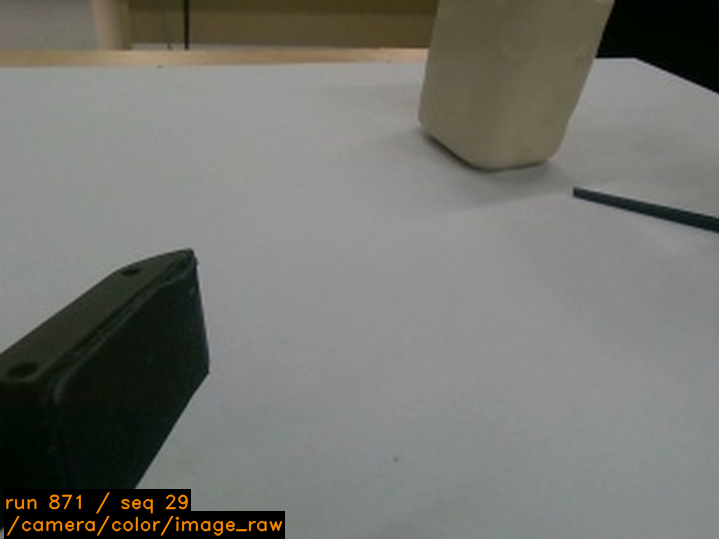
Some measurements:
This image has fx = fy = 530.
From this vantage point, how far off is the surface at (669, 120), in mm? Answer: Around 474 mm.
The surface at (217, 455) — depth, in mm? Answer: Around 161 mm.
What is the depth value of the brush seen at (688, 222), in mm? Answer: Around 312 mm.
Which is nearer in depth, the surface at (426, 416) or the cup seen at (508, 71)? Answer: The surface at (426, 416).
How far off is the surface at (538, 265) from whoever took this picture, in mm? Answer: Around 257 mm.
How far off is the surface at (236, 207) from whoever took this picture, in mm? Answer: Around 262 mm.
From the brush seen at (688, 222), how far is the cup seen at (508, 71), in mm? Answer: Around 150 mm.
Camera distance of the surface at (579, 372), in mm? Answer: Around 203 mm.
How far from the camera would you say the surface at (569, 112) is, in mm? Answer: Around 324 mm.
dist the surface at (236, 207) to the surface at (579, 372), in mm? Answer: Around 173 mm.
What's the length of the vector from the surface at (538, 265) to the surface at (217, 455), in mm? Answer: Around 172 mm.
